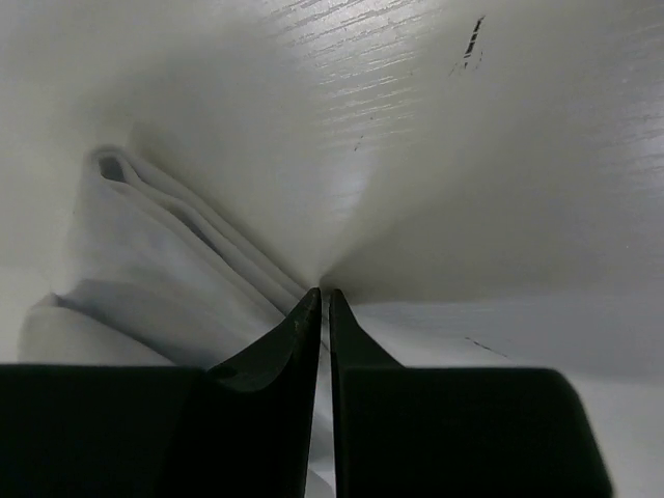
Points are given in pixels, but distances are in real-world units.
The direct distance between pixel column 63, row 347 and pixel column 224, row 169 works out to 17.6 cm.
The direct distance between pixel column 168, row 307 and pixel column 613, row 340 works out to 17.6 cm.
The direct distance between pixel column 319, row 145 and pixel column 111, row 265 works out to 12.6 cm.
